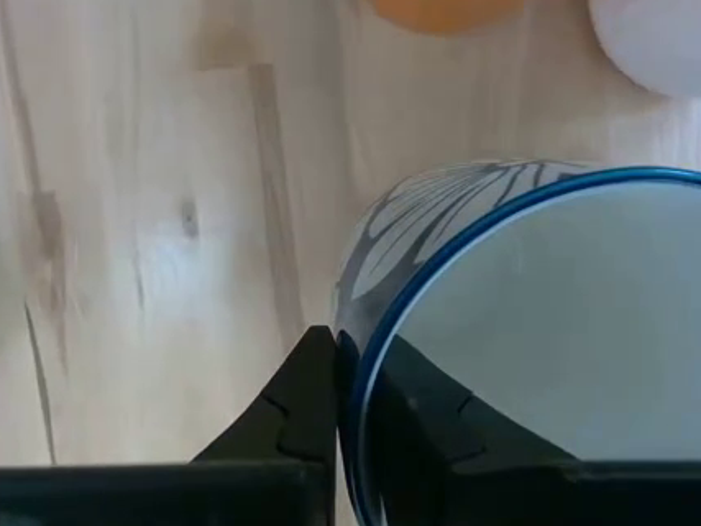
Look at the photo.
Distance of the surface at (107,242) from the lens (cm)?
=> 24.6 cm
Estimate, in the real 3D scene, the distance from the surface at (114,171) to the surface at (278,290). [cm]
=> 9.6 cm
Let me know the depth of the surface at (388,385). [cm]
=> 8.3 cm
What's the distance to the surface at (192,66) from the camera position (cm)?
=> 24.4 cm
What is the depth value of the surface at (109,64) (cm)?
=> 24.0 cm
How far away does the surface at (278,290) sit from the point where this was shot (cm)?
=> 25.6 cm
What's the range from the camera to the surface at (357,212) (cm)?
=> 25.6 cm
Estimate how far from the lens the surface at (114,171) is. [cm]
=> 24.4 cm
